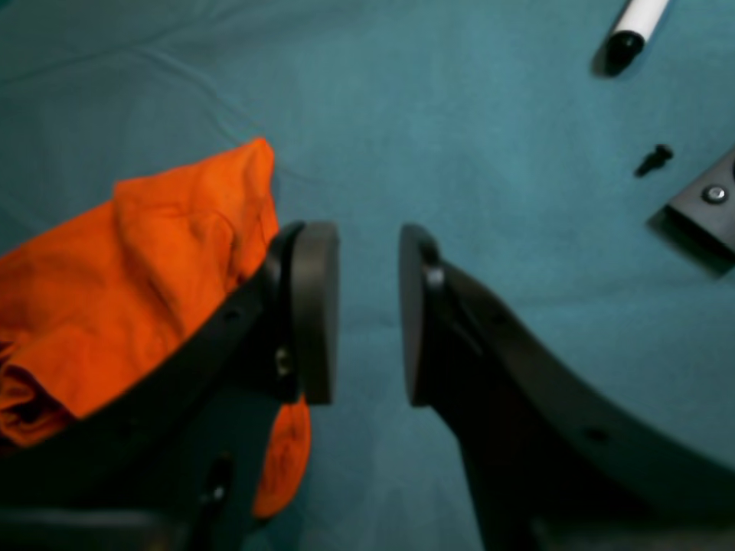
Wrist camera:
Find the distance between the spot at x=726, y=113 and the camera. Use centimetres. 20.6
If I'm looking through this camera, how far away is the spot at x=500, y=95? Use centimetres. 23.6
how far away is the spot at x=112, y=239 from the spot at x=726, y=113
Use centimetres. 34.0
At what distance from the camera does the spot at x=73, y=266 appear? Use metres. 0.255
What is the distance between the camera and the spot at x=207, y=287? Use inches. 8.5
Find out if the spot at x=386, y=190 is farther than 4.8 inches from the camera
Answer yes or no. Yes
